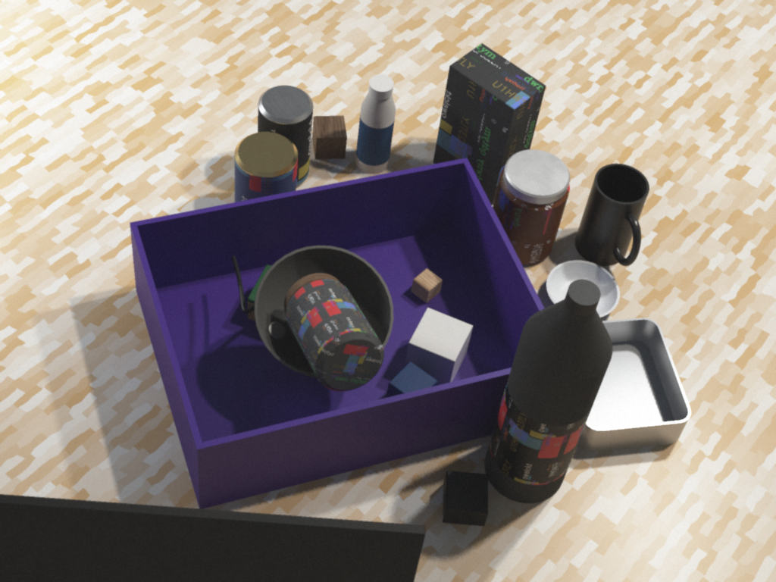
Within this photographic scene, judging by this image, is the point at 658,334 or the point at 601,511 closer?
the point at 601,511

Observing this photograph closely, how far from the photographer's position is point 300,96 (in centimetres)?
157.6

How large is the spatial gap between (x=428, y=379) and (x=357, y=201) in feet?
0.769

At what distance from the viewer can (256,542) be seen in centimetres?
90.8

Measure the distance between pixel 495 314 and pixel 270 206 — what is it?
294 mm

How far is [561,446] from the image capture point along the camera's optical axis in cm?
131.3

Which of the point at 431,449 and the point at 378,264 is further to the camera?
the point at 378,264

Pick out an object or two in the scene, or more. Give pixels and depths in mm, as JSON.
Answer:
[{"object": "tray", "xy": [636, 392], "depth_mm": 1499}, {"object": "can", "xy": [264, 166], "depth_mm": 1516}]

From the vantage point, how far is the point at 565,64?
6.041 ft

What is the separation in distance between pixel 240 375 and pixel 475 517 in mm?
309

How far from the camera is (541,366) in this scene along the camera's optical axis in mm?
1220

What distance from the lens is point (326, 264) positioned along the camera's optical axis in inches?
56.60

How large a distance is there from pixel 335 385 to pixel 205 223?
0.267 metres

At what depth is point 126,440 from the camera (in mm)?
1401

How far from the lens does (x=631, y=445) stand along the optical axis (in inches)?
57.11

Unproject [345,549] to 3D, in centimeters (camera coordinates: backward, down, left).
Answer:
(-91.0, 18.0, 3.0)

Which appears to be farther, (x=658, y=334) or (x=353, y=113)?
(x=353, y=113)

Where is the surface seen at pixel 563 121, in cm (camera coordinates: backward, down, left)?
(-176.8, -22.9, -23.7)
